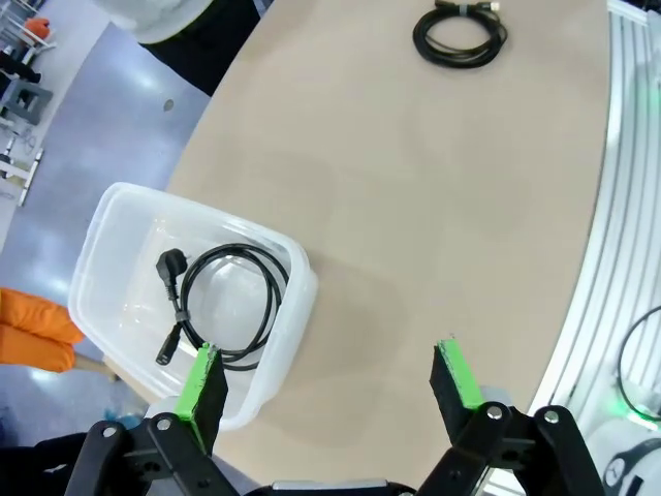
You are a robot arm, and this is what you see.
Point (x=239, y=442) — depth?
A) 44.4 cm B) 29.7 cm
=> A
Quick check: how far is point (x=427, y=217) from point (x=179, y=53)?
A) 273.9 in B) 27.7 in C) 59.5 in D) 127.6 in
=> B
